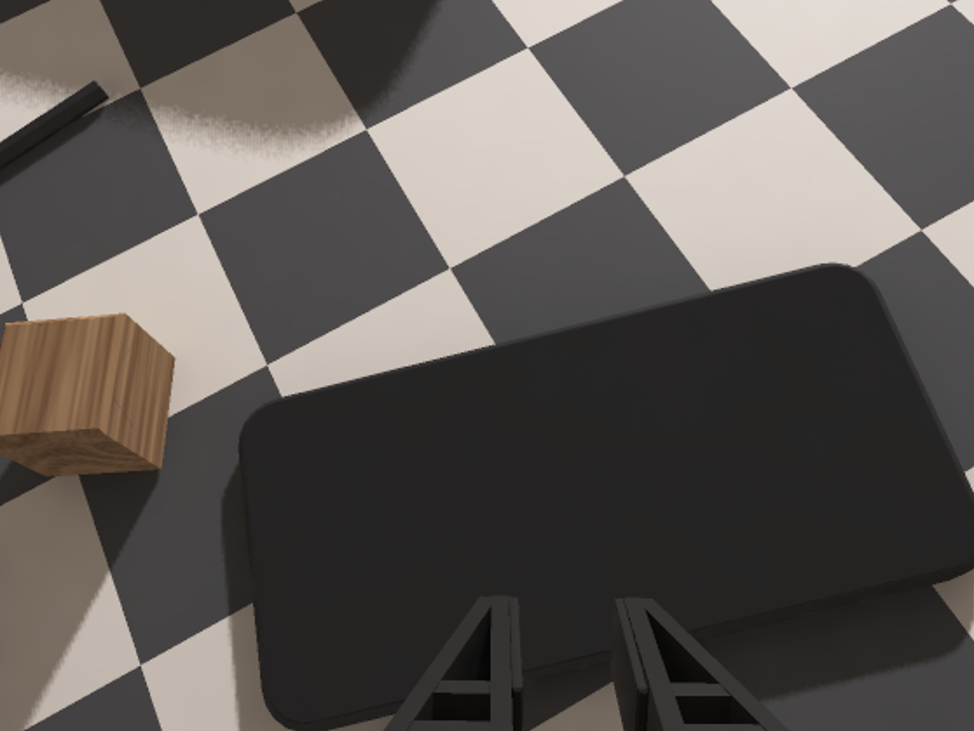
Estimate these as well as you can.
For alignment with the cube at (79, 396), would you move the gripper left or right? Should be left.
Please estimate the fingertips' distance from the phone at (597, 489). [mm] About 85 mm from the phone at (597, 489).
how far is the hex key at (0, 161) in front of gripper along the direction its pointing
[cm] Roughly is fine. 17 cm from the fingertips.
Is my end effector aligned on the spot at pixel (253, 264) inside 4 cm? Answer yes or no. No.
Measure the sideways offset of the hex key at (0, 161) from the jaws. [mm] 159 mm to the left.
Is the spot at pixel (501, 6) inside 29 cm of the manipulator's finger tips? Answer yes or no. Yes.
